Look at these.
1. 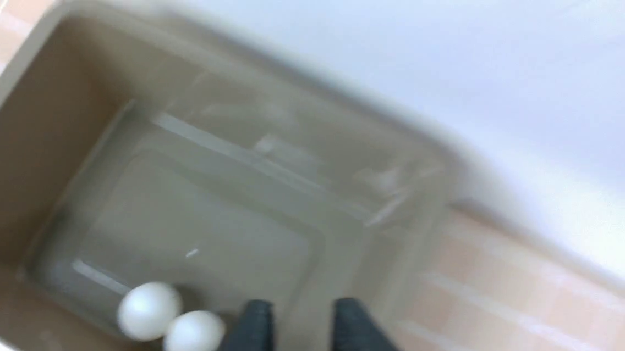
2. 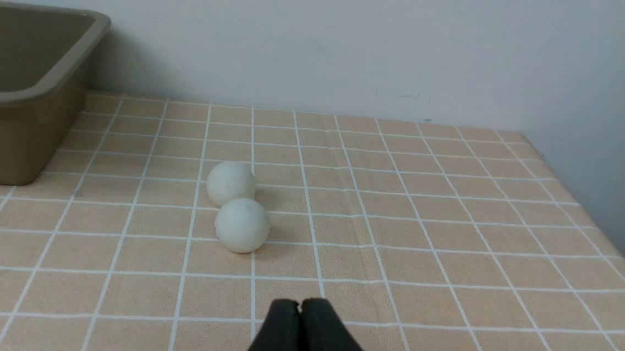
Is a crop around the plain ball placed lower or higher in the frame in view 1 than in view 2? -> Lower.
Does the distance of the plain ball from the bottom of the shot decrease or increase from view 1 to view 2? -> Increase.
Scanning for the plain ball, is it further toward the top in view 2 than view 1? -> Yes.
